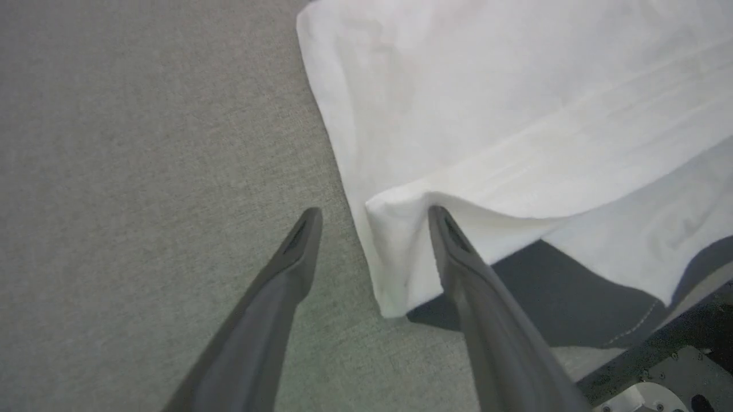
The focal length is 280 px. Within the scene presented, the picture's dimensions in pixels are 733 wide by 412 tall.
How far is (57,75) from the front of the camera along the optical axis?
189 millimetres

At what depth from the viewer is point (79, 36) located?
193 millimetres
